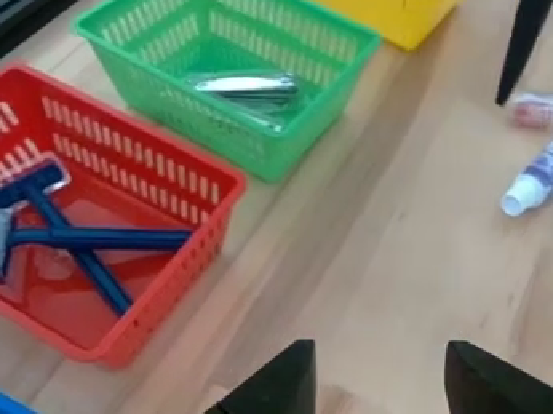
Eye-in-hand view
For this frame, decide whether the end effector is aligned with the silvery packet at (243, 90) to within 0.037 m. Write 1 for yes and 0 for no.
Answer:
0
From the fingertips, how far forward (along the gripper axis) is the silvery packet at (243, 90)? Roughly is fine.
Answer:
about 0.27 m
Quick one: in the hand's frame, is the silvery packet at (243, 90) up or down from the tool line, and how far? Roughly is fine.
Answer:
0.06 m up
